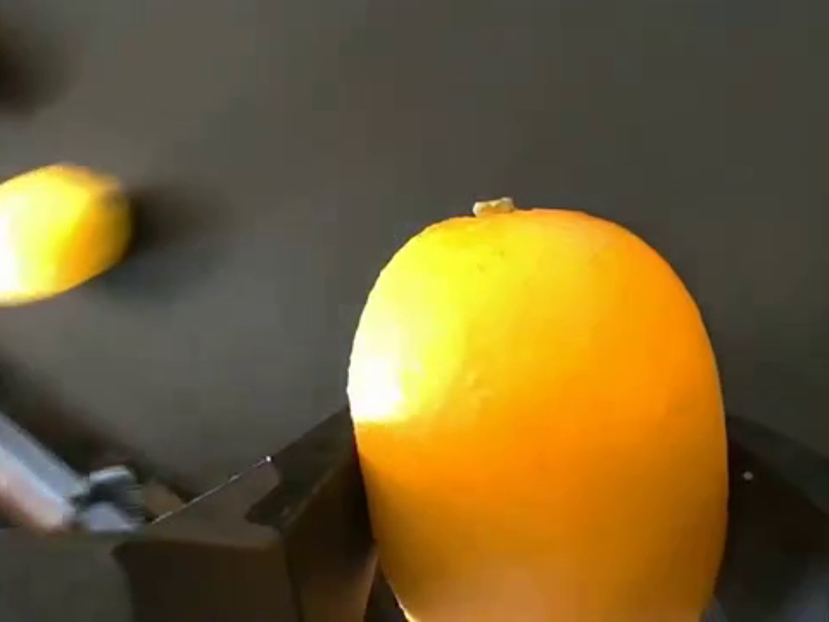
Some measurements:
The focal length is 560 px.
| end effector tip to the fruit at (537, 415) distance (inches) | 1.8 |
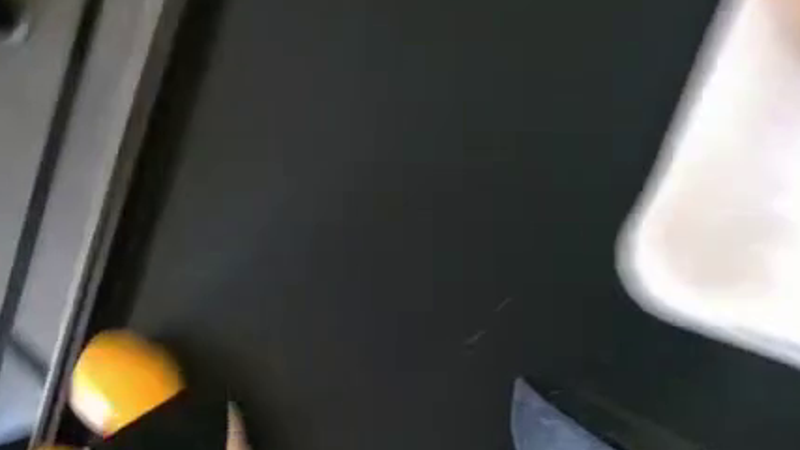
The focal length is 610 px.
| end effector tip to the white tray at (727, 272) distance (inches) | 8.3 |
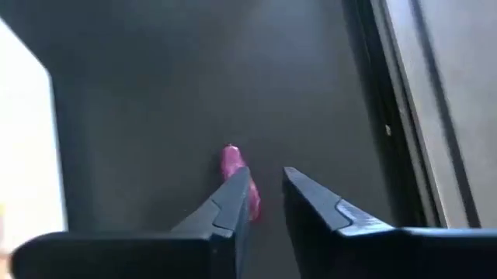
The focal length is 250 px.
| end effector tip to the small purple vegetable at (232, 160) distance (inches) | 3.7 |
